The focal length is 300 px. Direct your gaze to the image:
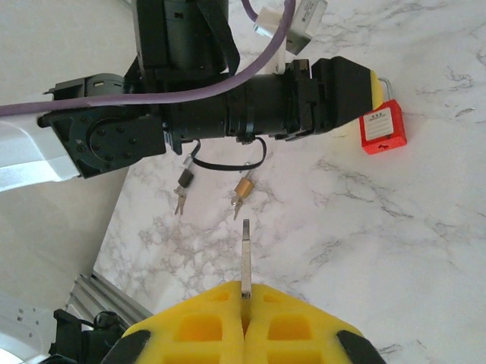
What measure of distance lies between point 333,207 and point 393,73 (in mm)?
165

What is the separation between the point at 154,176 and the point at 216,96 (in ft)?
1.415

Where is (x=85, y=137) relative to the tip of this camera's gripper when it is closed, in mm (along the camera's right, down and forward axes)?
(-114, -70, 121)

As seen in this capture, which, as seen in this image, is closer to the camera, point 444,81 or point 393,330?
point 393,330

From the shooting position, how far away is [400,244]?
26.9 cm

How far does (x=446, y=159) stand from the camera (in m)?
0.266

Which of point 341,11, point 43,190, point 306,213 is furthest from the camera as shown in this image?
point 43,190

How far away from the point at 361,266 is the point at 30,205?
708 mm

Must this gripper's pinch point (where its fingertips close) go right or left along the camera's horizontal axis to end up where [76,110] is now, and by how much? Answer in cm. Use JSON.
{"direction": "left", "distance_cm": 11.6}

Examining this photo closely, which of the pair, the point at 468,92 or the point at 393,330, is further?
the point at 468,92

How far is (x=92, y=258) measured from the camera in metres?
0.768

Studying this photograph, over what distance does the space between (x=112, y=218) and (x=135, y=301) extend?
0.841 feet

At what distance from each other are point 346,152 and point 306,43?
12.9cm

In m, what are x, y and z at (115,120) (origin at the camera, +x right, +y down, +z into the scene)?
(-0.091, -0.046, 0.213)

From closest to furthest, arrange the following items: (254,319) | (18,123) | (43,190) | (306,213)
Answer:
(254,319) → (18,123) → (306,213) → (43,190)

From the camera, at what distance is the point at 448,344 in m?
0.224

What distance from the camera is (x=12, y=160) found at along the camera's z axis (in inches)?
8.39

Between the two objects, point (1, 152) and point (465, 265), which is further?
point (465, 265)

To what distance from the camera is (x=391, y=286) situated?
262 mm

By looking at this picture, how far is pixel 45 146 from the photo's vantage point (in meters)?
0.213

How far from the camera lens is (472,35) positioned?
28.7 centimetres

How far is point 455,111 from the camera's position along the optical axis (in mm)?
274

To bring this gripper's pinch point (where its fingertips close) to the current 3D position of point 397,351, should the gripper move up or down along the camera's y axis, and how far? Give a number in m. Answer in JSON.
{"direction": "down", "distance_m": 0.102}

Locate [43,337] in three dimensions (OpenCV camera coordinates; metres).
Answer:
(-0.261, 0.201, 0.387)

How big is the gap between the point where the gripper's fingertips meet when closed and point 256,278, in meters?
0.286

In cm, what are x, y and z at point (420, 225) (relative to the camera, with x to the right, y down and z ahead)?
(15.7, 3.6, 26.3)

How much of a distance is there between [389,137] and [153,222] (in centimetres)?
44.6
